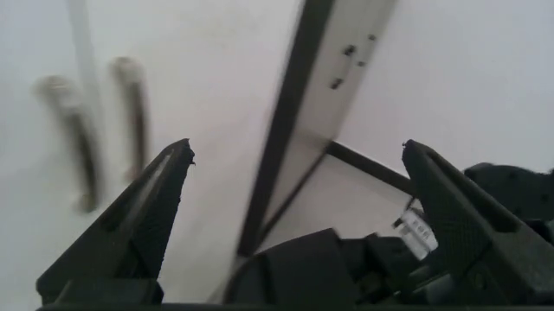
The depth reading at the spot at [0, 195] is 12.4 cm.
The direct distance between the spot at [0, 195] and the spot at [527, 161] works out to 139.1 cm.
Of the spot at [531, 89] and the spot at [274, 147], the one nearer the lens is the spot at [274, 147].
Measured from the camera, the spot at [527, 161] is 101.4 cm away.
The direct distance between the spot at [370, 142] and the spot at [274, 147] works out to 89.5 cm.
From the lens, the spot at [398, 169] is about 128.1 cm away.
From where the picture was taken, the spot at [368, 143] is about 128.7 cm away.
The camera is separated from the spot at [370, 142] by 128.4 cm.
